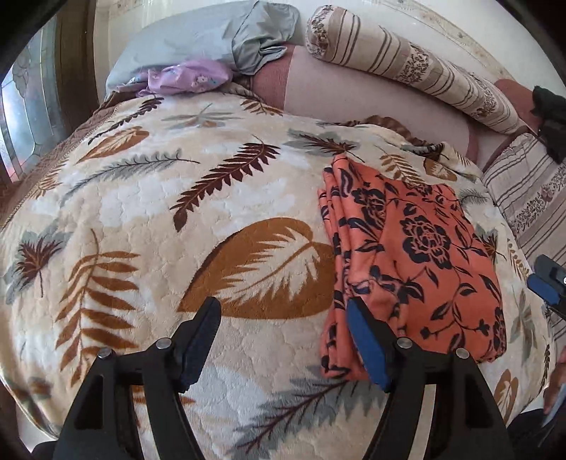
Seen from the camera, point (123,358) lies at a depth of 6.1 centimetres.
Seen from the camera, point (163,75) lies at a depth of 36.6 centimetres.
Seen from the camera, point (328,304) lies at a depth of 17.5 centimetres.
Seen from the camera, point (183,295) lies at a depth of 15.9 centimetres.
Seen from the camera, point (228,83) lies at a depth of 44.3 centimetres.
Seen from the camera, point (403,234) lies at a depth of 18.4 centimetres.
